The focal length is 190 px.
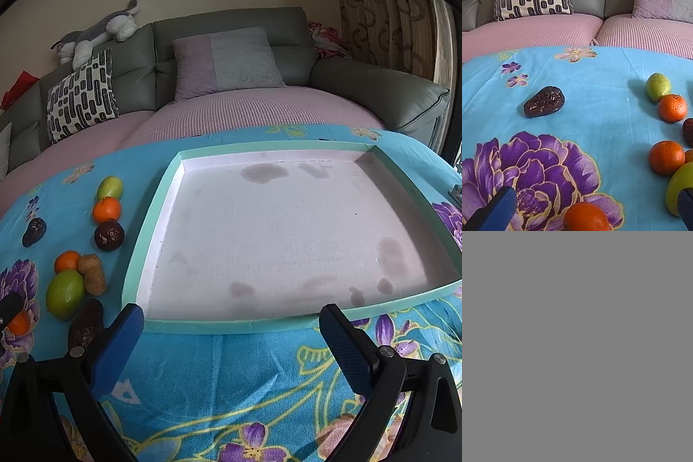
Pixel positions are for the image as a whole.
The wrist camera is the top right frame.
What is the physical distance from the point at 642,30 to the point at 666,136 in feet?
1.47

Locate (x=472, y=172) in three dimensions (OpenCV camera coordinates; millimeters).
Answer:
(-112, 58, 177)

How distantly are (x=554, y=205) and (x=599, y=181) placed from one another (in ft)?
0.15

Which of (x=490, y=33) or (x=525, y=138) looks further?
(x=490, y=33)

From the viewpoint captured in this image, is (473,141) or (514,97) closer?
(473,141)

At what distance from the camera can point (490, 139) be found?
0.21 metres

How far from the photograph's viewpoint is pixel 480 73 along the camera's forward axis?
0.35 meters

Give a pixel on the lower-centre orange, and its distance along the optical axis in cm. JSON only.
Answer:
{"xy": [586, 224], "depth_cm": 11.4}

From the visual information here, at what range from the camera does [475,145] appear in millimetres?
206

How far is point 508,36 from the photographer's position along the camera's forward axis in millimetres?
579

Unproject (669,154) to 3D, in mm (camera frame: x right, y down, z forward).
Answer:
(82, 34, 156)

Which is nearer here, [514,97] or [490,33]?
[514,97]

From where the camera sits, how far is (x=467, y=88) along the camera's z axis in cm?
31.3

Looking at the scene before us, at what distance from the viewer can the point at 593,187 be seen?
16.3 cm

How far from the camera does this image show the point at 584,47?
1.364 feet

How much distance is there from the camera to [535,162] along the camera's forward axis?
7.28 inches

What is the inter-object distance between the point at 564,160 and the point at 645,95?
159 millimetres

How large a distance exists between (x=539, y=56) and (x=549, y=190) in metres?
0.30
